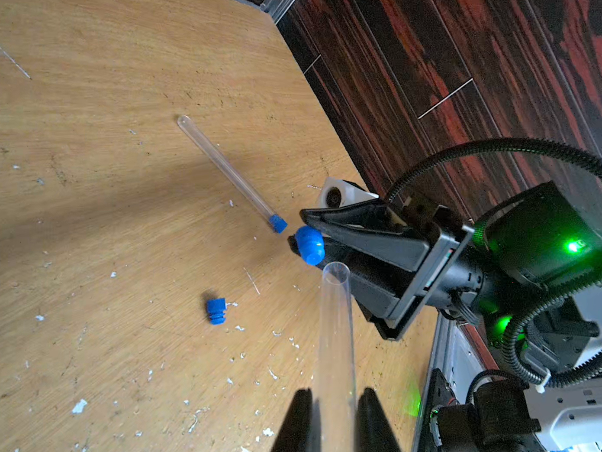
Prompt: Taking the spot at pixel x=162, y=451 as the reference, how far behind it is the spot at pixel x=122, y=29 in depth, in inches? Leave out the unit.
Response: 5.1

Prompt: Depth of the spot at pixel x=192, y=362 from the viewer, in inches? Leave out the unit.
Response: 9.6

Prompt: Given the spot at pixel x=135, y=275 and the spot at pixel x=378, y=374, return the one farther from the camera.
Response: spot at pixel x=378, y=374

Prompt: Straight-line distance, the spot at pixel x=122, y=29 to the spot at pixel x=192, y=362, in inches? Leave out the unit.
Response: 12.9

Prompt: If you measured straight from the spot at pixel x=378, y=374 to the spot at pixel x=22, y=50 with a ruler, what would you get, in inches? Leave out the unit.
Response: 19.0

